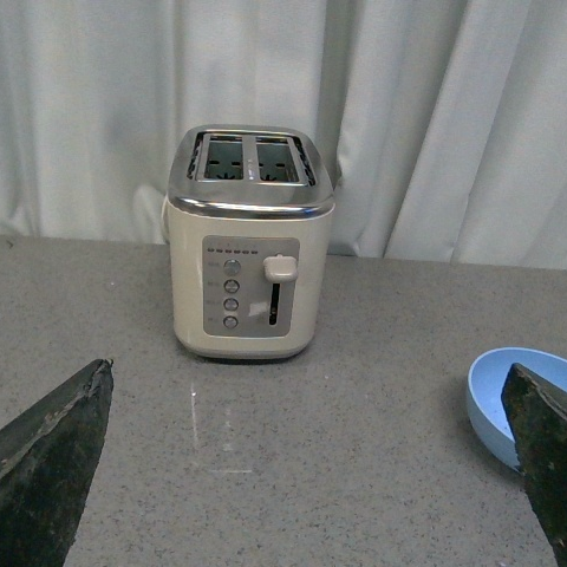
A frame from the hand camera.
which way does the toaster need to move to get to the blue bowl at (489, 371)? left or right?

right

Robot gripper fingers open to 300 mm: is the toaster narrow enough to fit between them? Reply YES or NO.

YES.

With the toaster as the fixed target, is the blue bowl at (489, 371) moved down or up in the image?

up

